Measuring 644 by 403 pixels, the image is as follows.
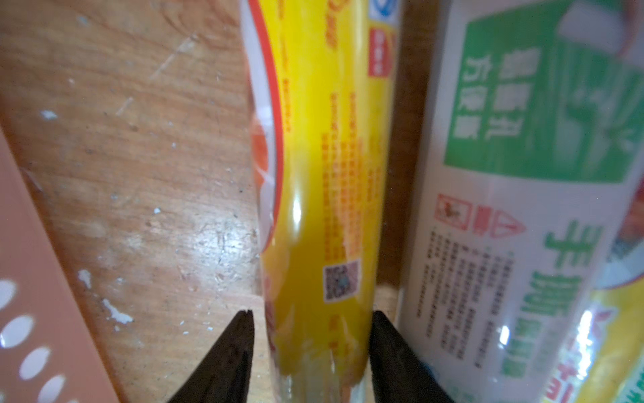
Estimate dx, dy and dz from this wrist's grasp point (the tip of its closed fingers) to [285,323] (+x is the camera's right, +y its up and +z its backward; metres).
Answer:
(-0.010, 0.015, 0.027)

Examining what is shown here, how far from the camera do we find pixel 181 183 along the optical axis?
3.62 inches

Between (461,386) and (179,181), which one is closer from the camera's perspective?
(461,386)

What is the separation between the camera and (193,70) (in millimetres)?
80

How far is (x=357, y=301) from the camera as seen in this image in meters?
0.071

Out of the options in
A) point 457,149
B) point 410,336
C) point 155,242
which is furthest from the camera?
point 155,242

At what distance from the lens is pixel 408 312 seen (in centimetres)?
7.8

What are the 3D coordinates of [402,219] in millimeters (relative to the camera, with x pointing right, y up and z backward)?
(38, -9, -100)

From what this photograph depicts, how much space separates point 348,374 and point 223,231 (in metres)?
0.070

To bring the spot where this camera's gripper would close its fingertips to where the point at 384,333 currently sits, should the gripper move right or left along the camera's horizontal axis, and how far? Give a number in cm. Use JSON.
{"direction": "right", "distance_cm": 2.3}

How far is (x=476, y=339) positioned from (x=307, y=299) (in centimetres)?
4.8

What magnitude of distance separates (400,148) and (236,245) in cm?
8.0

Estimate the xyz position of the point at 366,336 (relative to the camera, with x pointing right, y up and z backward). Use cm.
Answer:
(1.8, -4.5, -7.8)

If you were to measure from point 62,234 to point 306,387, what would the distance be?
11.6 cm

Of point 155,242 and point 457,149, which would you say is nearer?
point 457,149

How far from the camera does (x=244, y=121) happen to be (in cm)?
8.6

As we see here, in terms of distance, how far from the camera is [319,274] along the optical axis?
64 millimetres

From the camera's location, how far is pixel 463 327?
0.064 m

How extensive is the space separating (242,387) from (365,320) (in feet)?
0.171

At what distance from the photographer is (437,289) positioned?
0.067m

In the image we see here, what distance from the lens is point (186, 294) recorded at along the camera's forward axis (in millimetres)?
108

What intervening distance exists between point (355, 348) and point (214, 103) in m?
0.094

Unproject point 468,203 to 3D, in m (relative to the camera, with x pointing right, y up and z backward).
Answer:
(0.038, -0.001, -0.056)

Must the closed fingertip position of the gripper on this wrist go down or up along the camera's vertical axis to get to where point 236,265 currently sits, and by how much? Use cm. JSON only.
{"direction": "up", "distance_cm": 2.1}

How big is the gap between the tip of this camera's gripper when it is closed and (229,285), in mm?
45

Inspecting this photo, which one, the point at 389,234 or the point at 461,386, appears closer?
the point at 461,386

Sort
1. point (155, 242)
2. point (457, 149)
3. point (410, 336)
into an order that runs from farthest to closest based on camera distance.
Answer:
point (155, 242), point (410, 336), point (457, 149)
